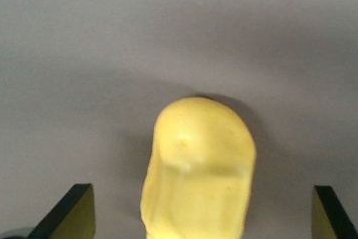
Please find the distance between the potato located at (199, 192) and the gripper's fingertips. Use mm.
9 mm
